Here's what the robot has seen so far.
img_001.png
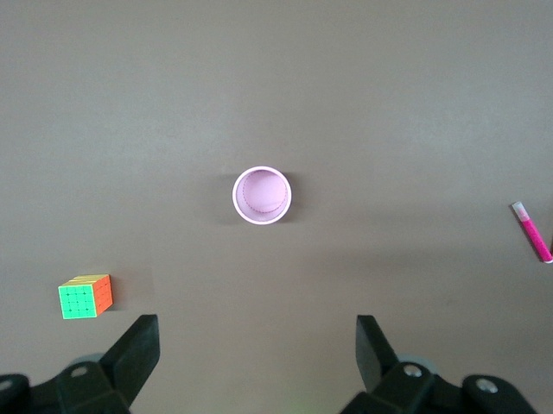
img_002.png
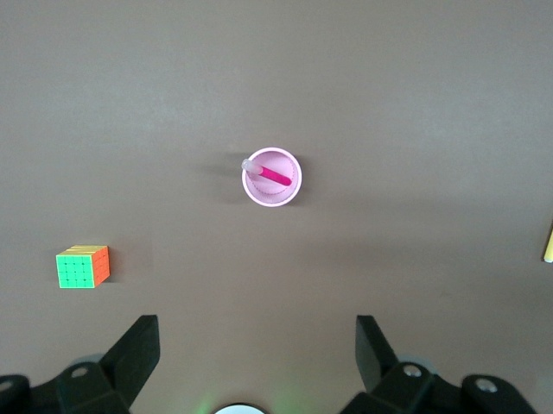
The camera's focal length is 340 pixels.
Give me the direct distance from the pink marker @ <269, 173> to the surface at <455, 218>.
36.5 centimetres
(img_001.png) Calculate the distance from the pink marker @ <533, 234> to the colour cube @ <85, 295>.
81.0 centimetres
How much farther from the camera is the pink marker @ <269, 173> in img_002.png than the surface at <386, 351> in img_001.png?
42.1 centimetres
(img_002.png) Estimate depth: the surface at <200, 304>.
64.2 centimetres
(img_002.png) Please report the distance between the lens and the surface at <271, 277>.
63.6 centimetres
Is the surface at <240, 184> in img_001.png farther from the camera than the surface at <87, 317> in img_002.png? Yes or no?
no
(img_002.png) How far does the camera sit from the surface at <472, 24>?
56.2 centimetres
